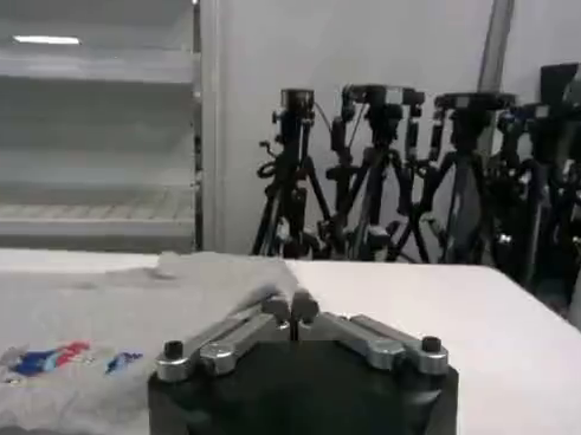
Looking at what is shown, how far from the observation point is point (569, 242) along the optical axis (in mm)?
1109

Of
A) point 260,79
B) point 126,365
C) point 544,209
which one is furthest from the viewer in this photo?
point 260,79

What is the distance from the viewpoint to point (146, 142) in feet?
4.164

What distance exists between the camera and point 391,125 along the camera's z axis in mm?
1119

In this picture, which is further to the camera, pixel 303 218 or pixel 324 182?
pixel 324 182

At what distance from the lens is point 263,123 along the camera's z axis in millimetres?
1473

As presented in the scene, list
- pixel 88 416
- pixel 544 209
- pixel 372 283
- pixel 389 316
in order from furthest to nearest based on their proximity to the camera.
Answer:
pixel 544 209 → pixel 372 283 → pixel 389 316 → pixel 88 416

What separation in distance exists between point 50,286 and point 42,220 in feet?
1.805

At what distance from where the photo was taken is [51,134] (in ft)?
4.020

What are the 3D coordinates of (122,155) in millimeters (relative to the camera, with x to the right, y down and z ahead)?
(-550, -203, 1269)

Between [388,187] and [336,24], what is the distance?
0.634 meters

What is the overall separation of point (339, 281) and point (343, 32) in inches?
48.27

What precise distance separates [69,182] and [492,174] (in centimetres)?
133.5

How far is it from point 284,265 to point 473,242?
2.640 ft

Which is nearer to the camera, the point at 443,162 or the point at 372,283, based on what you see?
the point at 372,283

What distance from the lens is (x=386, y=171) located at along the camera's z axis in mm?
1184

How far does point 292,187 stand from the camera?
3.274 ft

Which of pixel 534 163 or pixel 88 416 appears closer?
pixel 88 416

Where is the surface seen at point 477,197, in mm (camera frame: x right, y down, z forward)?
(573, -59, 1213)

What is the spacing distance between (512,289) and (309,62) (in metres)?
1.173

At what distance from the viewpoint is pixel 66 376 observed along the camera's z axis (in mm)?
320

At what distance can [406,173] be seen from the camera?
122.5 cm

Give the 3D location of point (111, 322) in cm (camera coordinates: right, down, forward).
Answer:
(-19.1, 11.2, 41.0)
